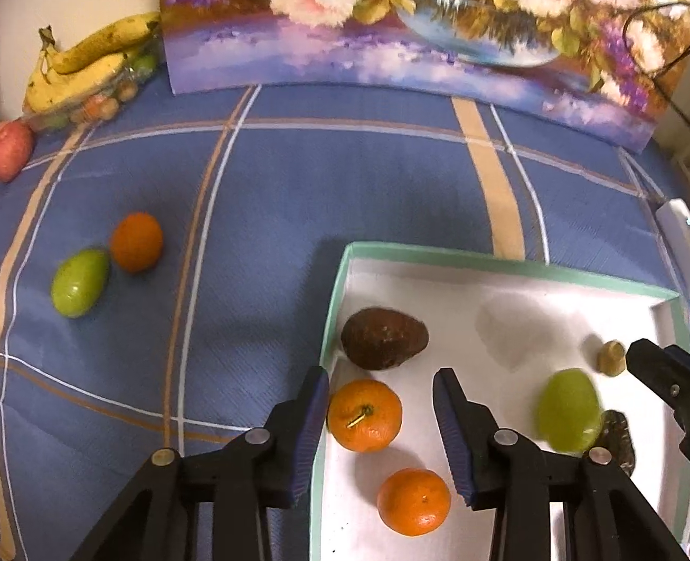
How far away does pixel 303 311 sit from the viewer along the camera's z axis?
0.184m

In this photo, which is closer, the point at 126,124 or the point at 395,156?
the point at 395,156

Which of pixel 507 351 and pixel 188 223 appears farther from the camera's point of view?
pixel 188 223

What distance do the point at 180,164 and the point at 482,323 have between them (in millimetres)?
250

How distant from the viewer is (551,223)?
21.2 cm

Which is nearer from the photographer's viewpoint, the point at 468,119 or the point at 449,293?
the point at 449,293

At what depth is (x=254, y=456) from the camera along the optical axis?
6.7cm

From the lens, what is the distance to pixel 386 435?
137 mm

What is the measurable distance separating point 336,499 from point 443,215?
186 millimetres

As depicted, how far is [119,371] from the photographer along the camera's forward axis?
0.164 m

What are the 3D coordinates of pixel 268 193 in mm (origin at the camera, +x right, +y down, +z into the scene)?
(-53, -60, 213)

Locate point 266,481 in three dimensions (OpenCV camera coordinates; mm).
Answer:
(-19, 46, 63)

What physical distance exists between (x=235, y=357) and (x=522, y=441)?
0.494 feet

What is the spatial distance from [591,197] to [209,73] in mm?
393

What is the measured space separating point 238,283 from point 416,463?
0.145m

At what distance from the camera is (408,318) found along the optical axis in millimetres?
158

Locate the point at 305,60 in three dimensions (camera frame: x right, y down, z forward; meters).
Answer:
(-0.042, -0.207, 0.254)

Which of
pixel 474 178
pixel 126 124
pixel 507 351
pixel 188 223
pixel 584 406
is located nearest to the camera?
pixel 584 406

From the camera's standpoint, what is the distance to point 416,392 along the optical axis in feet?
0.546

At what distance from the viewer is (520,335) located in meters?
0.181

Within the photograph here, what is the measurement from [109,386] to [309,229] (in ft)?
0.551

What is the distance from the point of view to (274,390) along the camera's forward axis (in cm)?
16.7

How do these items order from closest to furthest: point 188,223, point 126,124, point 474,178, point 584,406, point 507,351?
point 584,406, point 507,351, point 188,223, point 474,178, point 126,124
